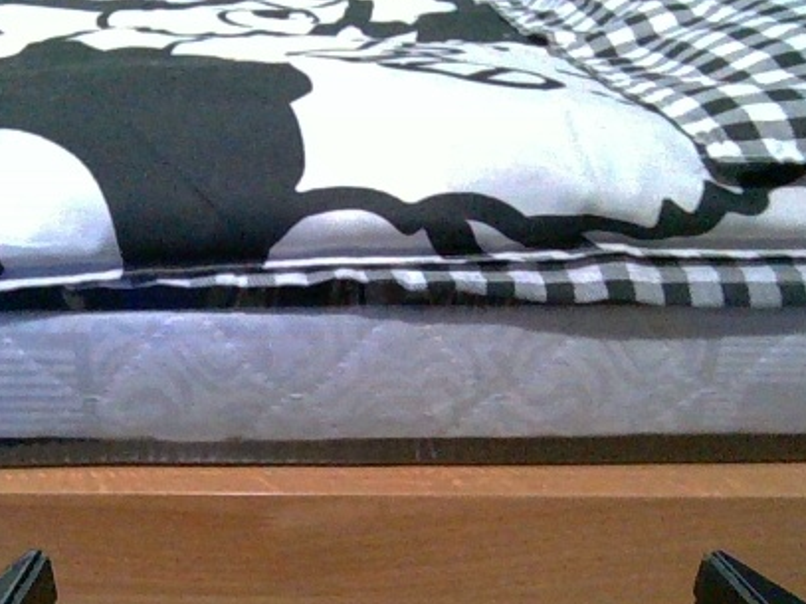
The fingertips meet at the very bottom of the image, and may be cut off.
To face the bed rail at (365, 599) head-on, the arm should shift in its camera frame down.
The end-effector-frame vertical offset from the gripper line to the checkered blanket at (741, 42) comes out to 1.5 in up.
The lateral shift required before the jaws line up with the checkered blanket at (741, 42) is 6.9 in to the right.
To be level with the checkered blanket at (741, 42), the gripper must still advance 11.3 in.
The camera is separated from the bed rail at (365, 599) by 11.8 in.
